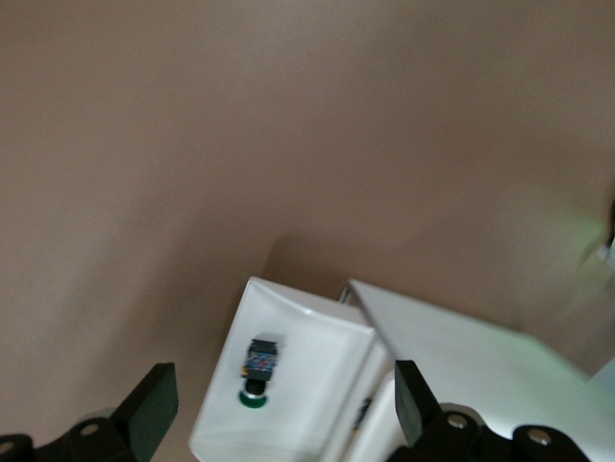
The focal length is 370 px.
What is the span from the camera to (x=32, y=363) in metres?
0.519

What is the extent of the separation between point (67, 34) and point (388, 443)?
0.564 metres

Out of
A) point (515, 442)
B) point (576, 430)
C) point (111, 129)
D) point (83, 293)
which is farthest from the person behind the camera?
point (83, 293)

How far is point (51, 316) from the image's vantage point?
504 mm

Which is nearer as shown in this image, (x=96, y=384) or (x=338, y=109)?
(x=338, y=109)

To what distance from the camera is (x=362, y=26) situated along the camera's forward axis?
18.11 inches

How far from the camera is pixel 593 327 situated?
0.658 m

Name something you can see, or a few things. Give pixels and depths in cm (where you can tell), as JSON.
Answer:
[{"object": "button", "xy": [258, 371], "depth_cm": 45.7}, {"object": "drawer", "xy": [217, 404], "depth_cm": 48.7}, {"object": "cabinet", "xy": [461, 356]}]

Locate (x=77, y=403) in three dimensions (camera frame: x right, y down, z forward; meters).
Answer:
(-0.345, 0.254, 0.546)

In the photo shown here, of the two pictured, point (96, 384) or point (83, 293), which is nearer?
point (83, 293)

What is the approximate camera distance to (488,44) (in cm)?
49.0

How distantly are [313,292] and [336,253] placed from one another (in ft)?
0.223

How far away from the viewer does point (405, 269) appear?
0.566 m

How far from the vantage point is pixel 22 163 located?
1.464ft

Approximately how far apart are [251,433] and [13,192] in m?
0.437

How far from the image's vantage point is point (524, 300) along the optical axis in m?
0.617

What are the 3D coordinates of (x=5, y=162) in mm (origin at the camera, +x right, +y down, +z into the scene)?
(-367, -85, 443)

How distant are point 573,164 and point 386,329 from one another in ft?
1.340
